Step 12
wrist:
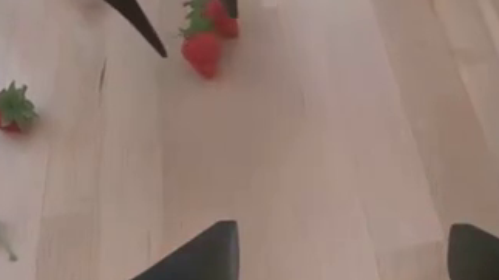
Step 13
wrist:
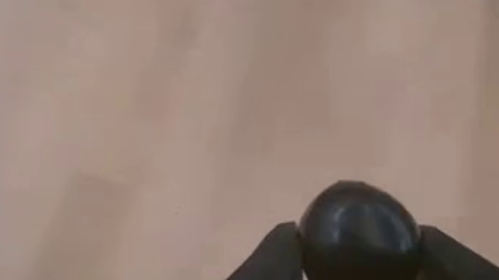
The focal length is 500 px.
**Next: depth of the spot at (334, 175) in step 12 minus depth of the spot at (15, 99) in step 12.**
Around -68 millimeters.

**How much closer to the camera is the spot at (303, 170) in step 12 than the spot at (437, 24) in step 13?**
76 millimeters.

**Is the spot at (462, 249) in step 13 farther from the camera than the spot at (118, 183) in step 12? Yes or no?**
No.

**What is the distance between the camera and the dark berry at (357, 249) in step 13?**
Around 91 millimeters.

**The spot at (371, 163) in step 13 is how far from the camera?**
Around 379 millimeters.

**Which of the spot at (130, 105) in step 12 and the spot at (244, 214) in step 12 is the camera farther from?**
The spot at (130, 105) in step 12.

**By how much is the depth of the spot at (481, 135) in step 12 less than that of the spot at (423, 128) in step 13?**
55 millimeters.

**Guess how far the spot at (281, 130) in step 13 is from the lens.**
Around 374 millimeters.

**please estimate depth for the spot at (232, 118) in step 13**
Around 369 millimeters.

